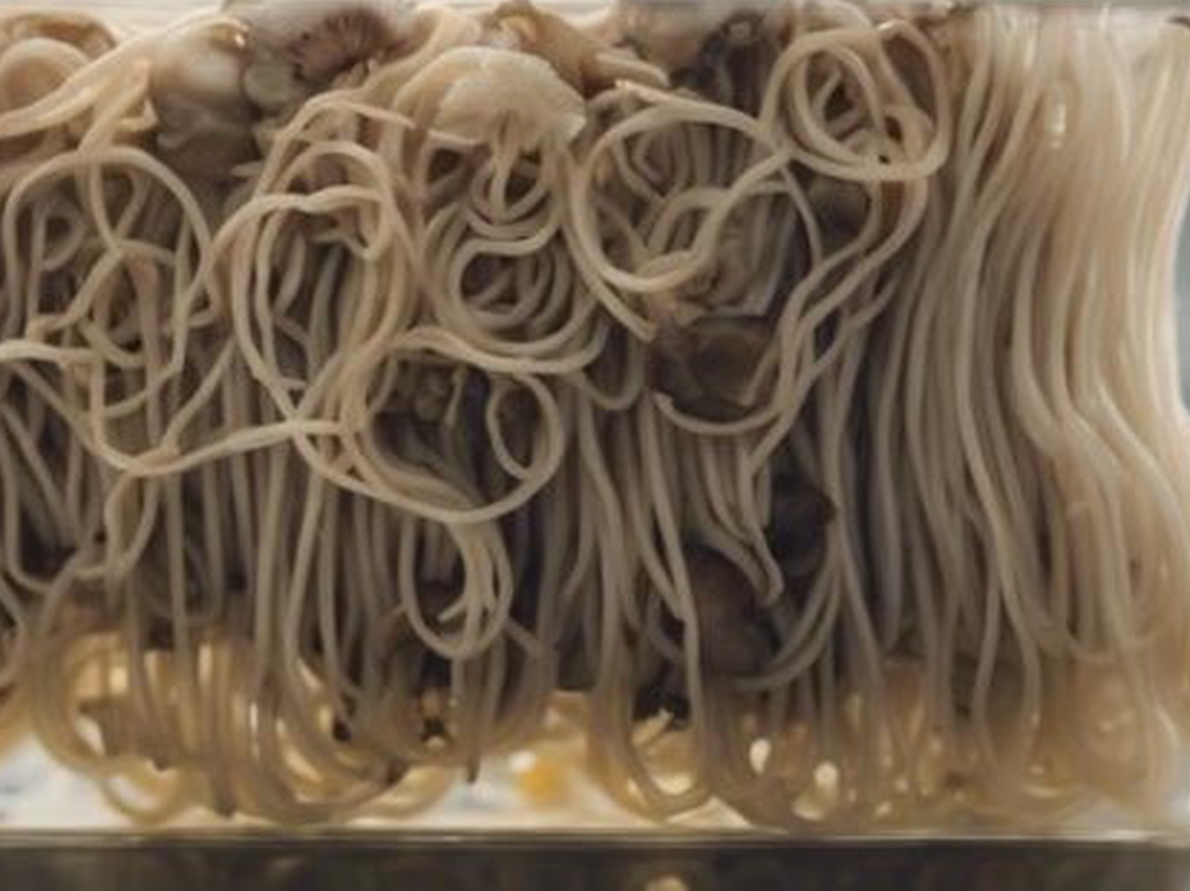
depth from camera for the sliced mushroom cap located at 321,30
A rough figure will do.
About 47 cm

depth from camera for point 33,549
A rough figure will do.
About 49 cm

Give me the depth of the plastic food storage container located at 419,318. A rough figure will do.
About 48 cm

